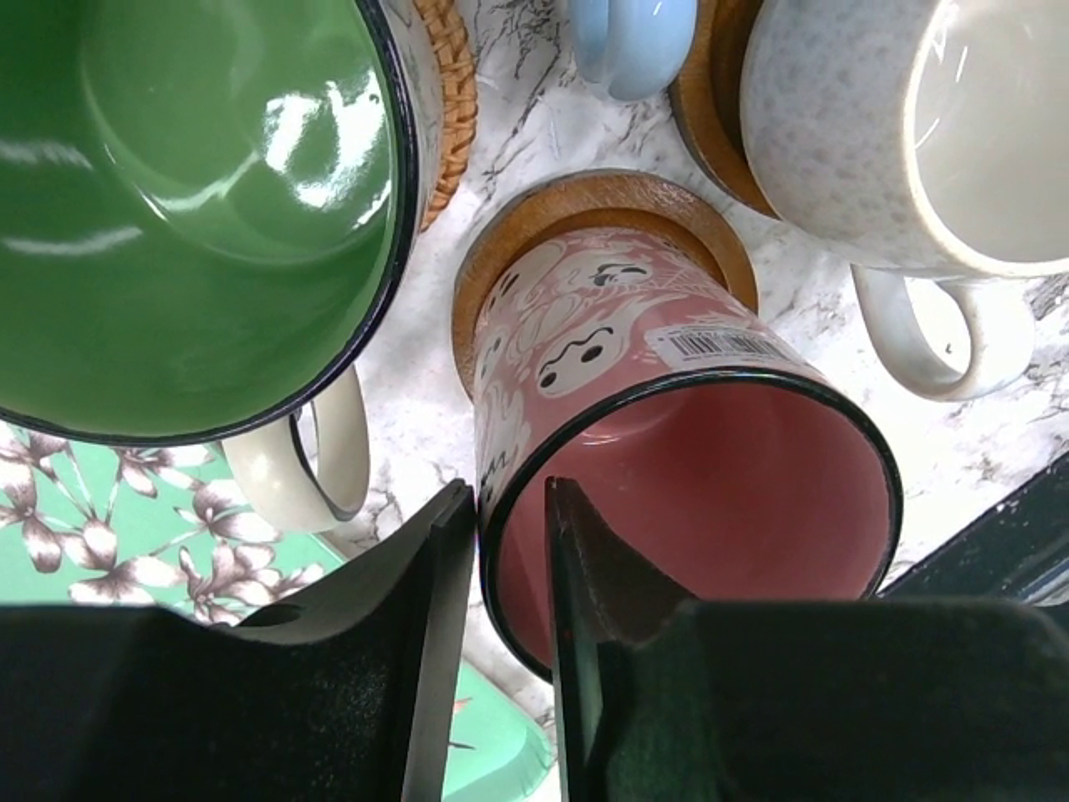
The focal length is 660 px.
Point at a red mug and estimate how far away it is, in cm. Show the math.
Pixel: (625, 380)
Endpoints: (480, 473), (830, 385)
Size in pixels = √((830 - 480)² + (473 - 385)²) = 361 px
Real size ≈ 7.2 cm
Depth = focal length · real size / size in pixels = 660 · 7.2 / 361 = 13.2 cm
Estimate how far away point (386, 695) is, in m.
0.07
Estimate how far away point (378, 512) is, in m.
0.27
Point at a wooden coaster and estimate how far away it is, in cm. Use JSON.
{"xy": [618, 199], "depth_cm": 21.0}
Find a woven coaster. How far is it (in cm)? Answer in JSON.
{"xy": [446, 29], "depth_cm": 18.6}
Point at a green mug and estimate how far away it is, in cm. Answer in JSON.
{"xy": [221, 162], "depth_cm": 18.9}
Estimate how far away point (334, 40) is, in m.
0.18
